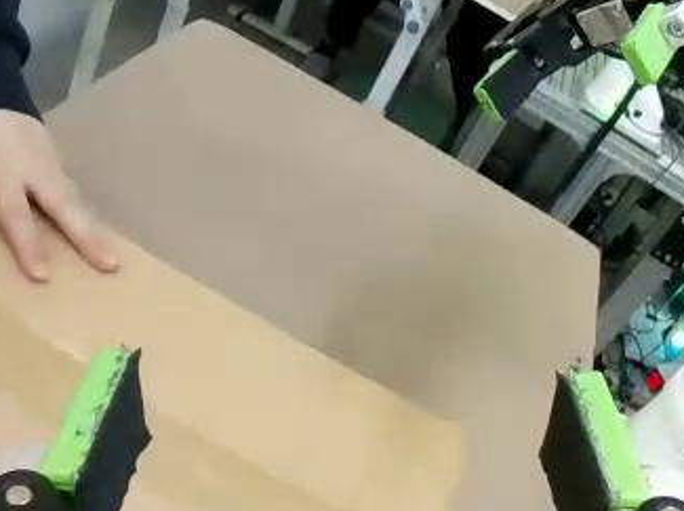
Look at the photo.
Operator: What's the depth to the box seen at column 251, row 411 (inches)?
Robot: 16.9in
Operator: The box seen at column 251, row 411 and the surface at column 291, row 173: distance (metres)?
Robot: 0.390m
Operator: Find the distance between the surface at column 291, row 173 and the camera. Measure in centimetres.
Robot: 77.8cm
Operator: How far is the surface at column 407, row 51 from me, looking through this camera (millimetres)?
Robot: 1742mm
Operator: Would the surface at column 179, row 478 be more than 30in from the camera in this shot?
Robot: No
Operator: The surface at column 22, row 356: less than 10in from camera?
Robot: No
